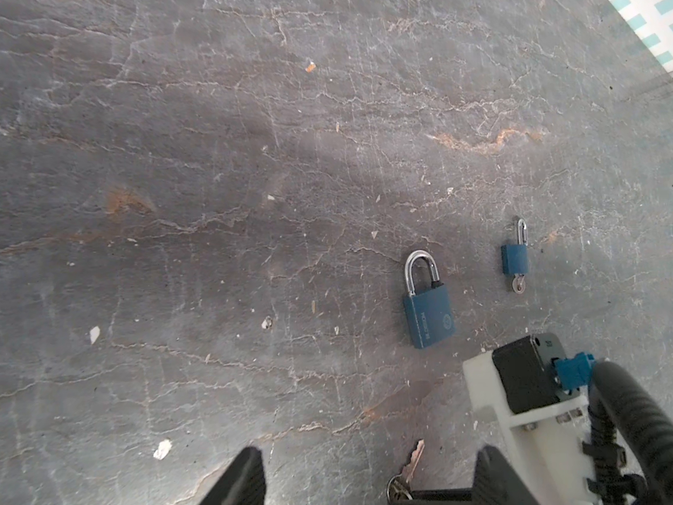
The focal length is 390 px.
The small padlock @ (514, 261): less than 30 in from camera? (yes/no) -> yes
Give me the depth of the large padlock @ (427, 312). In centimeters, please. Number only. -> 27.2
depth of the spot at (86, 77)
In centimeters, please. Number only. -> 19.5
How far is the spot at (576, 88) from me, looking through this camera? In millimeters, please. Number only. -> 458
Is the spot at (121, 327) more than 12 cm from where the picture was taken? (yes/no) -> yes
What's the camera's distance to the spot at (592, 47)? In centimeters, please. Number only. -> 49.4
